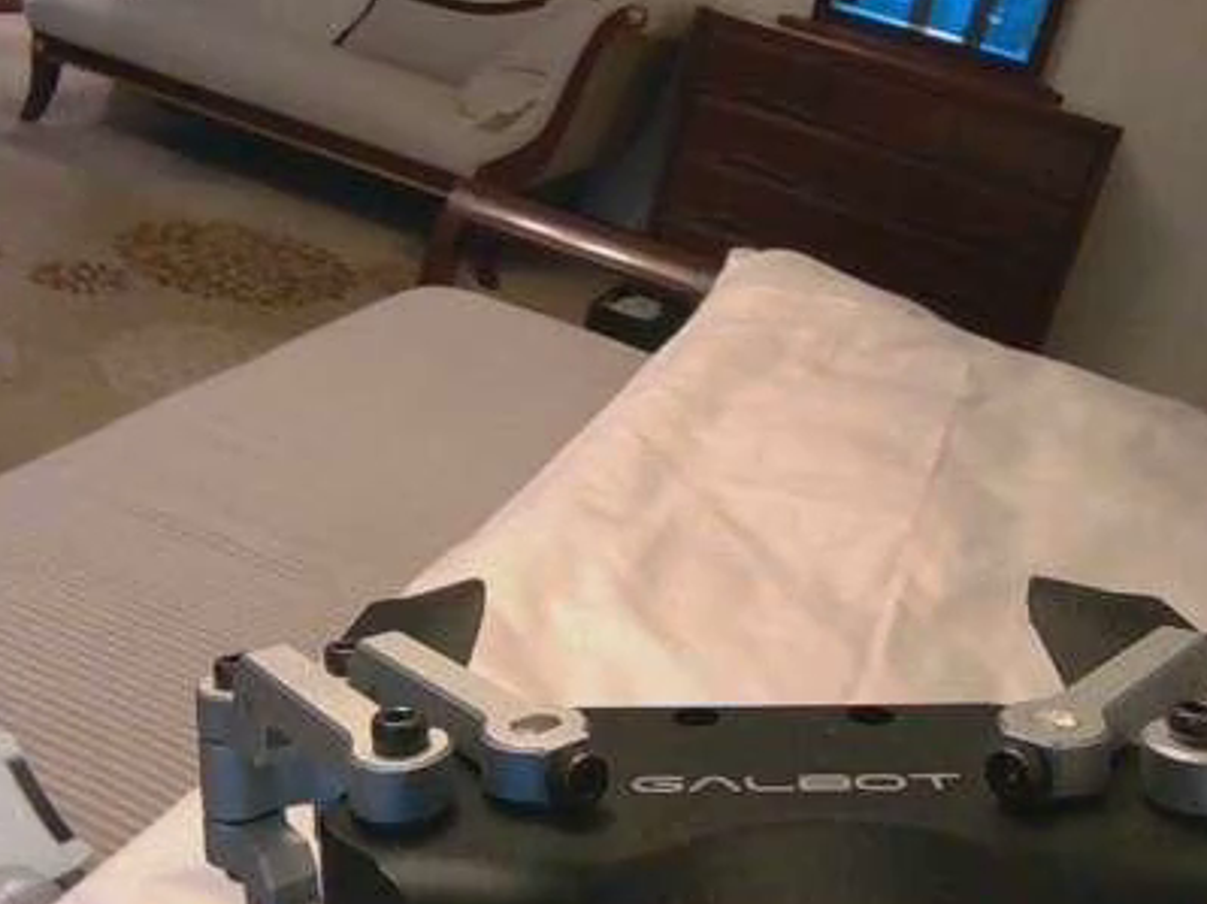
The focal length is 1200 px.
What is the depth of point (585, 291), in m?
3.48
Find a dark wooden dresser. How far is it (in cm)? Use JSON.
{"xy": [927, 179], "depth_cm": 314.5}
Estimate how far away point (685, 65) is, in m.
3.25
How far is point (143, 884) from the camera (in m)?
0.52
